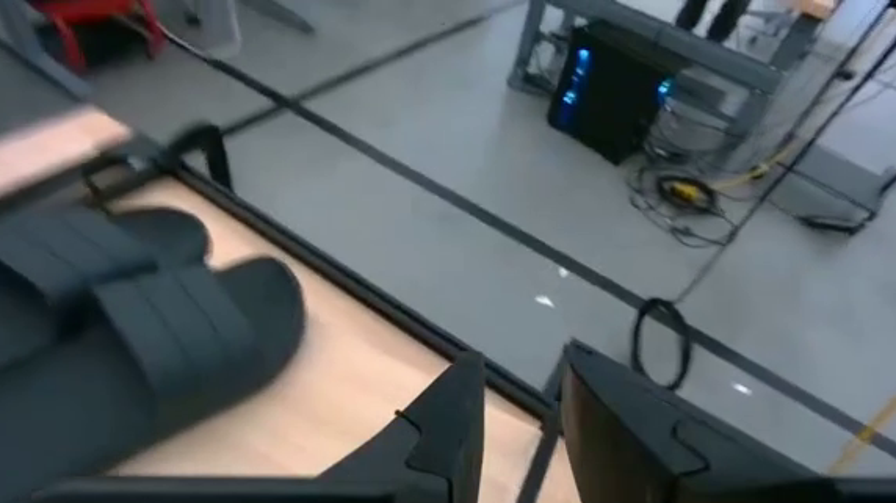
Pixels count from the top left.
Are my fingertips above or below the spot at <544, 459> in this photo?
above
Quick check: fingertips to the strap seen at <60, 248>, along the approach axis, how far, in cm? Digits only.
20.2
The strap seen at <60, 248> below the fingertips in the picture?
no
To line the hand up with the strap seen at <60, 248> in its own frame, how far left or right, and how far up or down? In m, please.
left: 0.268; down: 0.032
